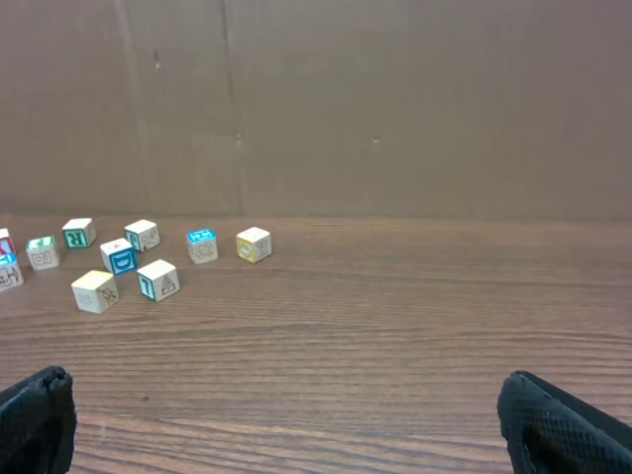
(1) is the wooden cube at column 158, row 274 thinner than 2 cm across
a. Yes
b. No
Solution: b
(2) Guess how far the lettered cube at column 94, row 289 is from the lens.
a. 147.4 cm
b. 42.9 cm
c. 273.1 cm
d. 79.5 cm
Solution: b
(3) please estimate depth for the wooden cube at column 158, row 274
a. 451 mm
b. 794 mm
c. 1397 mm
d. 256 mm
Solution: a
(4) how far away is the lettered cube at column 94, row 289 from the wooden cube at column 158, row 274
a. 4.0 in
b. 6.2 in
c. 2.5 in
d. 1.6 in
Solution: c
